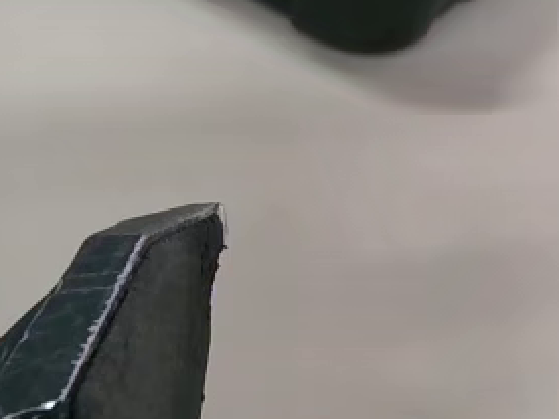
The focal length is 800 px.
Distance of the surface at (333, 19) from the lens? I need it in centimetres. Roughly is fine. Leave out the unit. 21
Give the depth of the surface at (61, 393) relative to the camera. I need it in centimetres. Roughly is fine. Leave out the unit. 6
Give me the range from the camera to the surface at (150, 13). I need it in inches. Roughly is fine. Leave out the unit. 8
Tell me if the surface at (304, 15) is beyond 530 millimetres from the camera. no
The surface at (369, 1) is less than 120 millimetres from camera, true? no
